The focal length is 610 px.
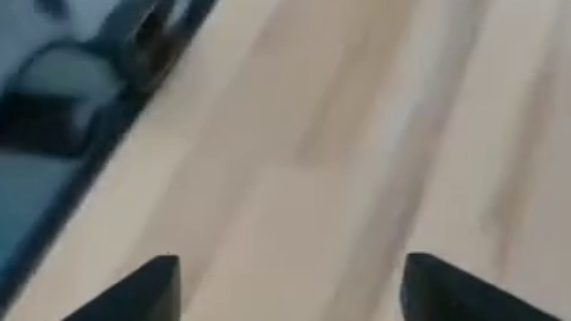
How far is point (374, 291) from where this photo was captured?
12.61 inches

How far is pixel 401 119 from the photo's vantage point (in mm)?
387

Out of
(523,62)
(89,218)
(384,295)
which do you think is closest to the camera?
(384,295)

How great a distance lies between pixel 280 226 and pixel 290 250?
0.02m

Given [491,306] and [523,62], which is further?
[523,62]

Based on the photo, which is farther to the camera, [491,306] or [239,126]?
[239,126]

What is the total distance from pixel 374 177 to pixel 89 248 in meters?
0.17

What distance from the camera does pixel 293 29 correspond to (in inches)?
17.40

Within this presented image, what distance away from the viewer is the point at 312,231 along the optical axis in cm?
34.4

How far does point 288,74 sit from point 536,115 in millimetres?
156

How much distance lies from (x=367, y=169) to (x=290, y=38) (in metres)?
0.12

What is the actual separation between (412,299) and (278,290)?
22.6 cm

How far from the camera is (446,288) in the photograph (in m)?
0.09

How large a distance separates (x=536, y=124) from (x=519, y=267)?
0.10 meters

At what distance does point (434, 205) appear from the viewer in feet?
1.14

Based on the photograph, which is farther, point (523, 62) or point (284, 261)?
point (523, 62)

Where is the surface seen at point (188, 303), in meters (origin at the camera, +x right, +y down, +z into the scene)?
(-0.053, 0.077, 0.323)

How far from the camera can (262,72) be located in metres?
0.42

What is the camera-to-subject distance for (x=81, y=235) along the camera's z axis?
0.35 metres

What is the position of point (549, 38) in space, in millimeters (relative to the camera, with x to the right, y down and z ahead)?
(171, -80, 417)

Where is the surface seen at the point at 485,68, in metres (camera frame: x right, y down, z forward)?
(0.127, -0.059, 0.406)

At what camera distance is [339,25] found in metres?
0.44

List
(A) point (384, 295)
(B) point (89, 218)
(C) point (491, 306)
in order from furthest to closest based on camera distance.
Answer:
(B) point (89, 218) → (A) point (384, 295) → (C) point (491, 306)
